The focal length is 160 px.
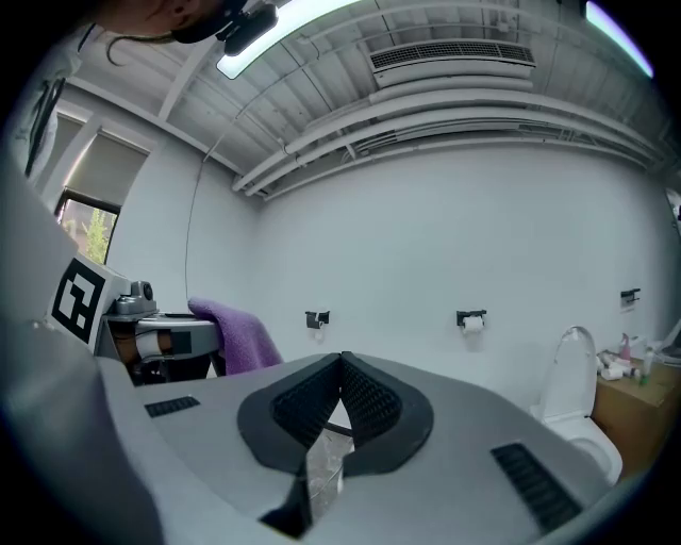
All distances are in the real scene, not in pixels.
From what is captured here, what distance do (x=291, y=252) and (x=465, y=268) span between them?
59.18 inches

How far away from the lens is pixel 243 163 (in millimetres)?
1519

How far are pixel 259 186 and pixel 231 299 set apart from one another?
1.330 meters

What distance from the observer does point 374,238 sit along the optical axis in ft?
3.989

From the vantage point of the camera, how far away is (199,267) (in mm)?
1288

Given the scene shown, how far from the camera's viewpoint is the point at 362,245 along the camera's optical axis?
4.096 feet

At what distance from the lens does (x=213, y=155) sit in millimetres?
1224

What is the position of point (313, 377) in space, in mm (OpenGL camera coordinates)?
(-15, -55, -77)

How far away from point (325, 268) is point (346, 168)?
3.470ft

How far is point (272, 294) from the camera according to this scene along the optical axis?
1605 millimetres

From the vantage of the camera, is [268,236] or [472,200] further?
[268,236]

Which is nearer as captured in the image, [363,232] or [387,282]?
[387,282]

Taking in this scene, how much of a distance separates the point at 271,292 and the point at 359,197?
128.1 cm

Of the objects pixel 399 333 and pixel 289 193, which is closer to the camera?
pixel 399 333

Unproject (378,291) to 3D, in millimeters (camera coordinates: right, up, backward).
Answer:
(261, -118, -1136)

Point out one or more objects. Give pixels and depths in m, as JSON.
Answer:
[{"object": "cloth", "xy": [236, 335], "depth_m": 0.121}]

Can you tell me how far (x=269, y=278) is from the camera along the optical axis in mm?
1667

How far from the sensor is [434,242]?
1.013 meters
